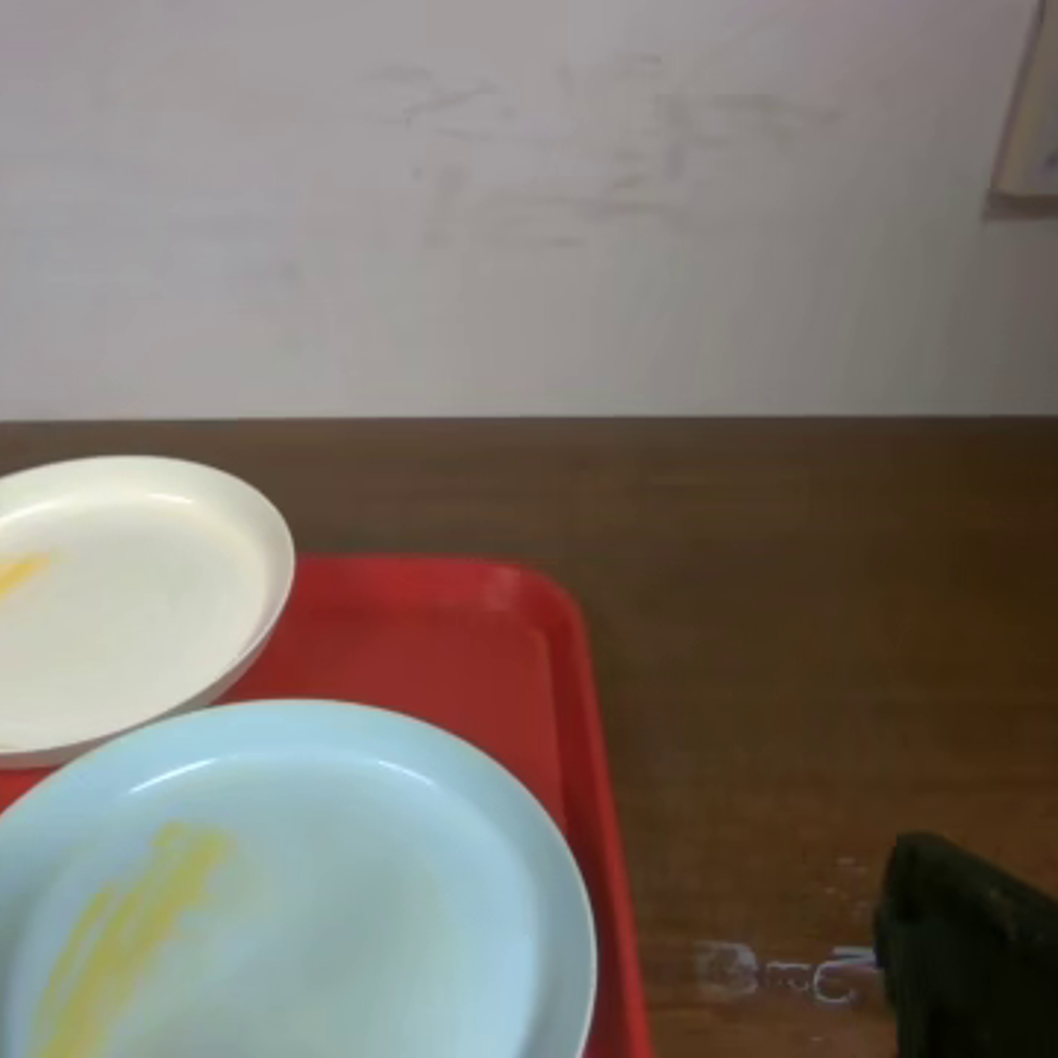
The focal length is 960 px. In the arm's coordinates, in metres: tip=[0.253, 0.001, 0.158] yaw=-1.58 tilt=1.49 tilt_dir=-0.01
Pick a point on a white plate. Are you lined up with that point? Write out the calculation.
White plate: at (63, 601)
Where the gripper would land, going straight down: below the image
Gap right in the image ≈ -0.157 m
Gap up in the image ≈ 0.278 m
Image right, in the arm's axes = (cos(yaw), sin(yaw)) = (cos(-1.58), sin(-1.58)) = (-0.009, -1.000)
Image up, in the arm's axes = (-sin(yaw), cos(yaw)) = (1.000, -0.009)
Move = gap right · image right + gap up · image up = -0.157 · (-0.009, -1.000) + 0.278 · (1.000, -0.009) = (0.279, 0.154) m
New position = tip + move = (0.253, 0.001) + (0.279, 0.154) = (0.532, 0.155) m
Length of the move = √(0.279² + 0.154²) = 0.319 m
Lined up (within 0.02 m)? 0.319 ≥ 0.02, so no
